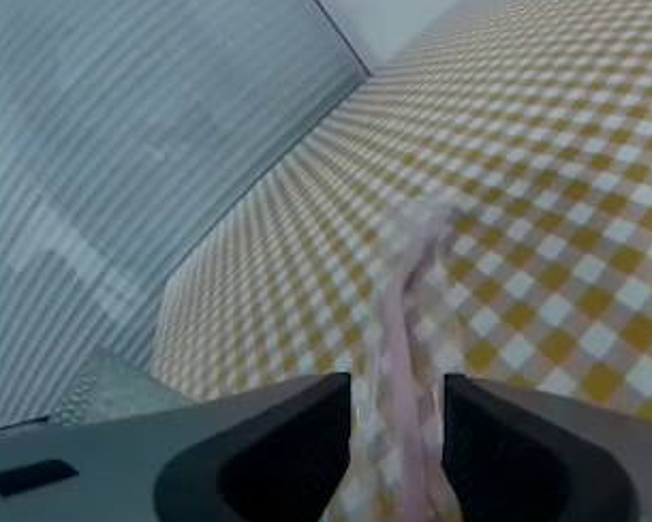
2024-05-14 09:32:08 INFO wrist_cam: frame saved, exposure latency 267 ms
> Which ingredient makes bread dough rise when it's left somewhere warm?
Yeast
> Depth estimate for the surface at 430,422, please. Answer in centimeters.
I'd estimate 10.8 centimeters.
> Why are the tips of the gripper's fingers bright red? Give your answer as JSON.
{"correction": "The tips of the gripper's fingers are black, not bright red."}
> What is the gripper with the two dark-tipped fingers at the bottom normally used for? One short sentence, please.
It is used to grasp and hold objects.
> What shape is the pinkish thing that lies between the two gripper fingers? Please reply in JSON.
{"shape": "long, thin strip"}
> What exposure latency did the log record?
267 ms
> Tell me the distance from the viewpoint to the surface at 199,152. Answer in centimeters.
It's roughly 49.4 centimeters from the lens.
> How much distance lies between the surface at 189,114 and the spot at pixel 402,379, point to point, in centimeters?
I get 49.9 centimeters.
